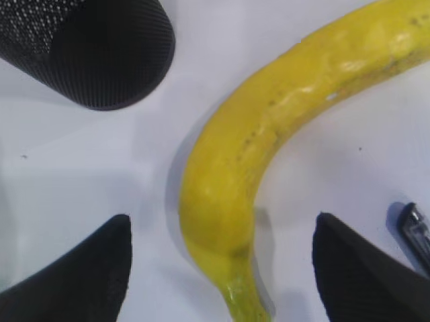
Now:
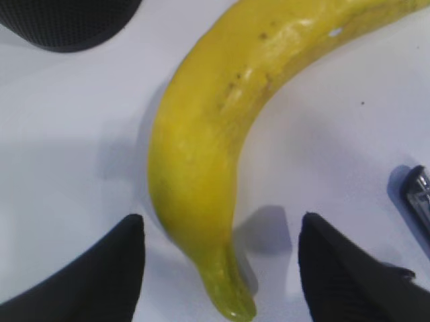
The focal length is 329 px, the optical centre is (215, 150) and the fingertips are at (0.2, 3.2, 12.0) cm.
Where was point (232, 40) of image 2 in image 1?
[247, 106]
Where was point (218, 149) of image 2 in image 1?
[238, 194]
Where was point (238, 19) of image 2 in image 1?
[251, 89]
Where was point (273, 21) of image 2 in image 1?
[279, 91]
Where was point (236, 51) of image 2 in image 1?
[251, 114]
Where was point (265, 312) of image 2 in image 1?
out of view
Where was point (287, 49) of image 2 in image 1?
[292, 111]
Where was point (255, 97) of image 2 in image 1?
[267, 149]
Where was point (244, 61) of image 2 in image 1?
[258, 122]
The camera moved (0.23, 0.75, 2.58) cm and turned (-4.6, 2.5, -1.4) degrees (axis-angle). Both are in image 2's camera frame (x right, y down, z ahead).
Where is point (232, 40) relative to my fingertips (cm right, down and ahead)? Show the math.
In image 1: (247, 106)
Lens distortion: small
Without the rotation = (247, 106) rotated by (4.6, -2.5, 1.4) degrees = (234, 80)
Shift in y = 80 - 40 = 40 px
Pixels from centre = 80 - 150 = -70 px
Depth = (focal length * move down - pixels from centre * move ahead) / shift = (329 * 0.75 - (-70) * 2.58) / 40 = (246.75 - (-180.6)) / 40 = 427.35 / 40 = 10.7 cm
Right of the camera = (x - centre x) * depth / focal length = (232 - 215) * 10.7 / 329 = 0.6 cm
Down from the camera = (y - centre y) * depth / focal length = (40 - 150) * 10.7 / 329 = -3.6 cm
Offset = (right, down, depth) - fingertips = (0.6, -3.6, 10.7) - (0.2, 3.2, 12.0) = (0.4, -6.8, -1.3) cm
Would closing now pinch that exact spot? no
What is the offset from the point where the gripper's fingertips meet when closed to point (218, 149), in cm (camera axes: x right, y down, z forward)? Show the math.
In image 1: (238, 194)
Lens distortion: small
Without the rotation = (238, 194) rotated by (4.6, -2.5, 1.4) degrees = (223, 168)
Shift in y = 168 - 149 = 19 px
Pixels from centre = 168 - 150 = 18 px
Depth = (focal length * move down - pixels from centre * move ahead) / shift = (329 * 0.75 - 18 * 2.58) / 19 = (246.75 - 46.44) / 19 = 200.31 / 19 = 10.5 cm
Right of the camera = (x - centre x) * depth / focal length = (218 - 215) * 10.5 / 329 = 0.1 cm
Down from the camera = (y - centre y) * depth / focal length = (149 - 150) * 10.5 / 329 = 0.0 cm
Offset = (right, down, depth) - fingertips = (0.1, 0.0, 10.5) - (0.2, 3.2, 12.0) = (-0.1, -3.2, -1.5) cm
Would closing now pinch that exact spot? no
